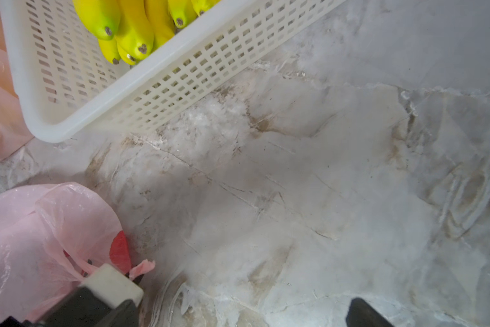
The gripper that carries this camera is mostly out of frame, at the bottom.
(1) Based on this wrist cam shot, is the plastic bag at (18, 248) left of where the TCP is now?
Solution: yes
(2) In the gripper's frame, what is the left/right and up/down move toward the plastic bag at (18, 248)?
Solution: 31.0 cm to the left, then 11.3 cm down
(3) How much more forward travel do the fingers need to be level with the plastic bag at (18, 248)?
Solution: 16.3 cm
